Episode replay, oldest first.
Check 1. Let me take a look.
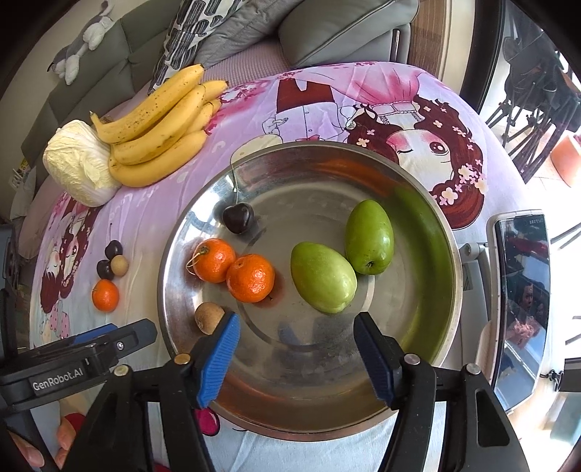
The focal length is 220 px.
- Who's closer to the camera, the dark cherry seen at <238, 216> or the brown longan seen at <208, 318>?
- The brown longan.
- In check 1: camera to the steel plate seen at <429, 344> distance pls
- 12.2 cm.
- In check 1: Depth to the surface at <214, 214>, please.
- 19.9 cm.
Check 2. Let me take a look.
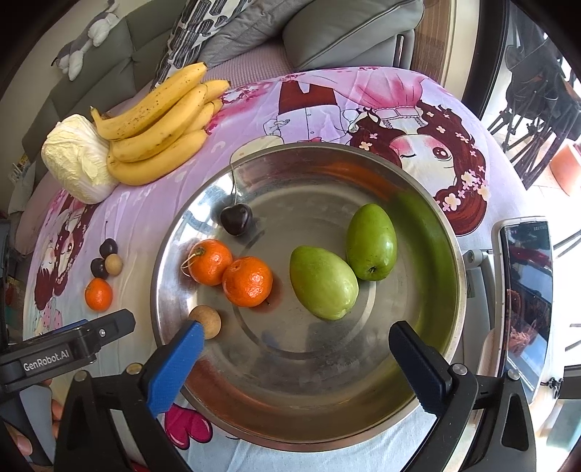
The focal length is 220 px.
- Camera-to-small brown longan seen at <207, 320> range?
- 15.1 cm.
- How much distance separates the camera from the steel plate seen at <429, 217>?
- 14.4 cm.
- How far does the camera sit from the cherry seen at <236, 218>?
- 18.1 cm.
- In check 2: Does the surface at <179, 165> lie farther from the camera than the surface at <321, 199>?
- Yes.
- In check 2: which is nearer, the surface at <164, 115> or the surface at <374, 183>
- The surface at <374, 183>.
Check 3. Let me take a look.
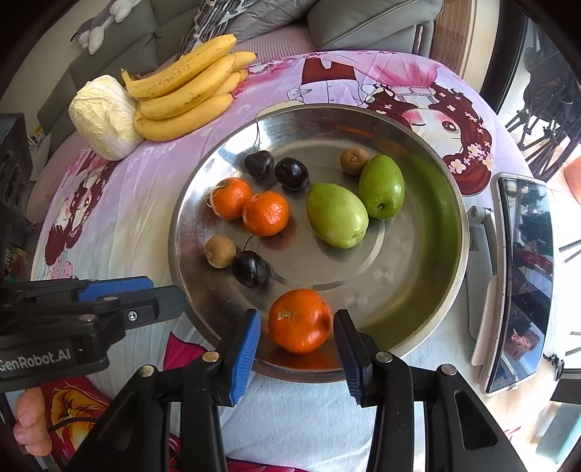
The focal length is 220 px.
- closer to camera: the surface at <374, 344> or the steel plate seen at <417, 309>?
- The surface at <374, 344>.
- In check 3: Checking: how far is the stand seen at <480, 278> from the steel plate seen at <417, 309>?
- 7.0 cm.
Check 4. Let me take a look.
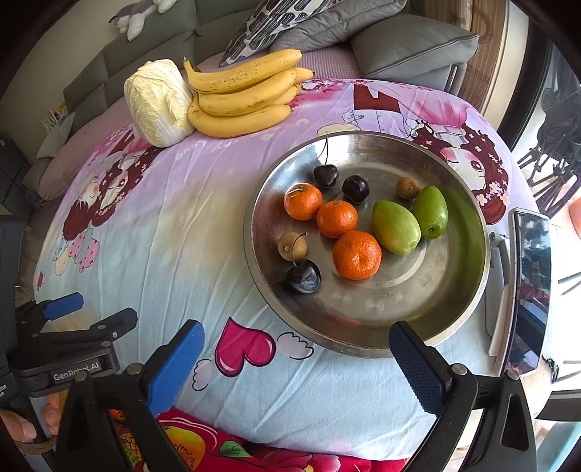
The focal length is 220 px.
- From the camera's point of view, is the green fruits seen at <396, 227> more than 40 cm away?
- No.
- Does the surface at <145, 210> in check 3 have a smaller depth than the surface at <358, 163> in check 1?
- No.
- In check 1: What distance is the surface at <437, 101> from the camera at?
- 21.0 cm.
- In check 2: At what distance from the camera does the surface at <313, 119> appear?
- 23.9 cm.
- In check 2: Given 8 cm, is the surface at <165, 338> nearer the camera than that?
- No.
